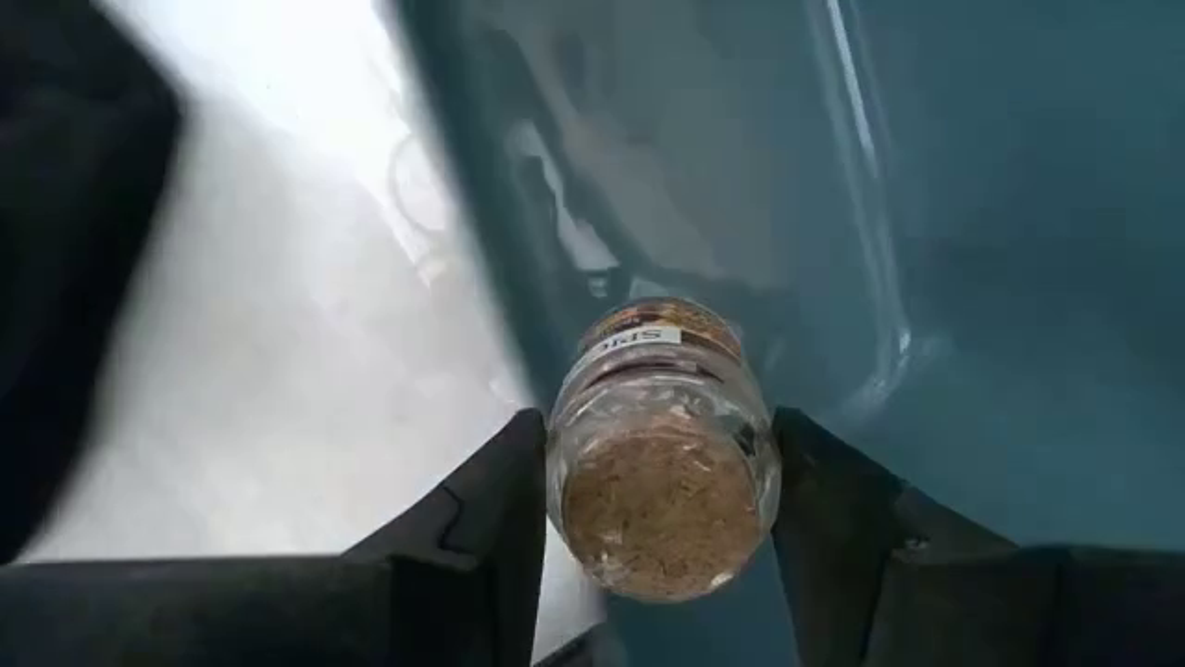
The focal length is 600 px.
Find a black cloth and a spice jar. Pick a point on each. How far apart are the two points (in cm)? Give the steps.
Black cloth: pixel (87, 102), depth ≈ 18.6 cm
Spice jar: pixel (663, 465), depth ≈ 8.8 cm
Offset in the image plane ≈ 19.3 cm
Depth offset = 18.6 - 8.8 = 9.8 cm
Total distance = sqrt(offset in the image plane^2 + depth offset^2) = sqrt(19.3^2 + 9.8^2) = 21.6 cm
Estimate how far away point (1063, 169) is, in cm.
17.3
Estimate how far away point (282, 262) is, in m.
0.221
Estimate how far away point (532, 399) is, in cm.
24.8
